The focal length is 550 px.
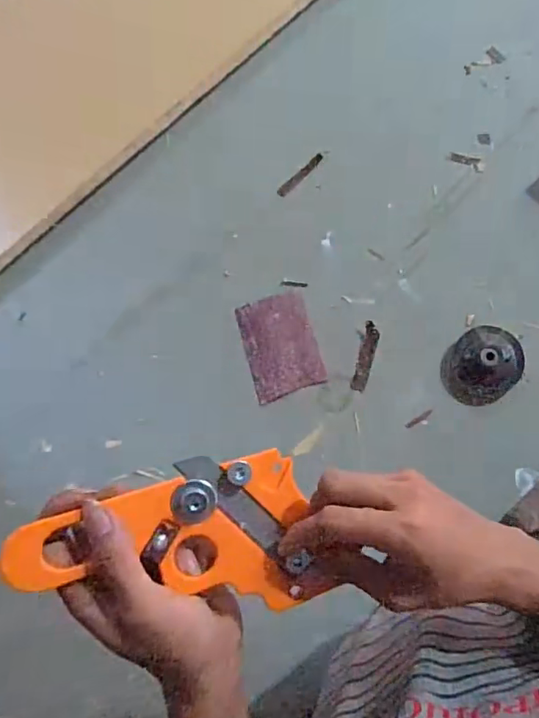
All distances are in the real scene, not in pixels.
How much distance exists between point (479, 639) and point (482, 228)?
19.25 inches

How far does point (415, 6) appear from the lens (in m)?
0.737

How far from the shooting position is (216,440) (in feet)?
2.222

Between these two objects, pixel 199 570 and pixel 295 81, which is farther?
pixel 295 81

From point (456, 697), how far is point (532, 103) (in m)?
0.706

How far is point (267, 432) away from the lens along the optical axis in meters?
0.661

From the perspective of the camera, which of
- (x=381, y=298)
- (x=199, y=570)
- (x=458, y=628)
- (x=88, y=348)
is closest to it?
(x=199, y=570)

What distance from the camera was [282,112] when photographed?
74.6cm

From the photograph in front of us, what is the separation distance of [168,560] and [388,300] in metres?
0.443

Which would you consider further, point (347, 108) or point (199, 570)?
point (347, 108)

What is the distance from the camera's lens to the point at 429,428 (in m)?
0.619

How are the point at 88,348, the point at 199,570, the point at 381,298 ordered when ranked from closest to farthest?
the point at 199,570, the point at 381,298, the point at 88,348

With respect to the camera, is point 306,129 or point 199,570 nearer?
point 199,570

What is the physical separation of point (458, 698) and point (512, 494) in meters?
0.319

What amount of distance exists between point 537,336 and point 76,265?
585 millimetres

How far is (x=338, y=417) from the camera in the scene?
643 millimetres

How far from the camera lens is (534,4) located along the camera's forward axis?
73.3 cm

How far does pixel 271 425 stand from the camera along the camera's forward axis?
0.663 meters

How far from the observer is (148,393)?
0.711 meters

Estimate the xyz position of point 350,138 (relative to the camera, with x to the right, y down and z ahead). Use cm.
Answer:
(11.2, -28.6, 72.4)

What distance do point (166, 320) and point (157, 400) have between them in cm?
10.0

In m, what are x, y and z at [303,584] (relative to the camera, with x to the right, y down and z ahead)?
(0.023, 0.136, 0.326)

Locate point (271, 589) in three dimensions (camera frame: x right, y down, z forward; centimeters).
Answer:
(0.3, 13.7, 32.6)
